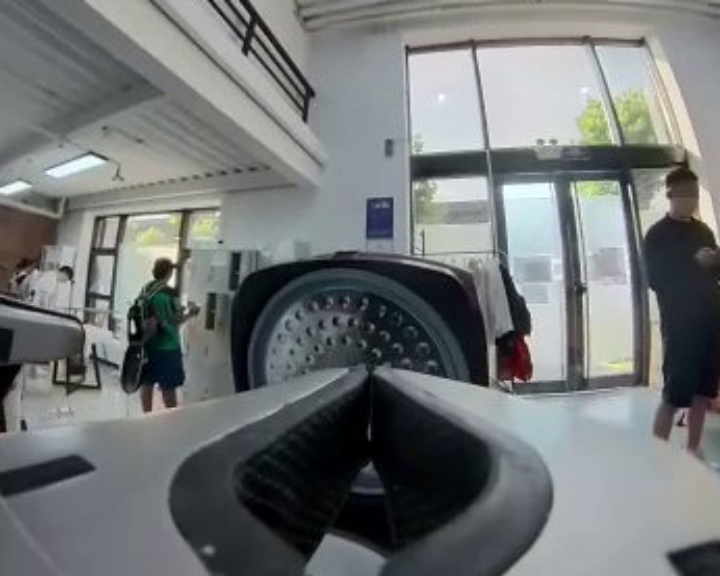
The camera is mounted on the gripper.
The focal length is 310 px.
- camera to the point at (456, 71) distance pls
Give it in meters.
- About 3.23 metres
- What is the distance between the camera and the point at (105, 94), in meters?
- About 1.85 metres
- Estimate the camera's range to the point at (238, 119). Give it in meters.
- About 2.02 metres
- please estimate depth for the point at (546, 312)
Give it in meters.
- About 3.03 metres
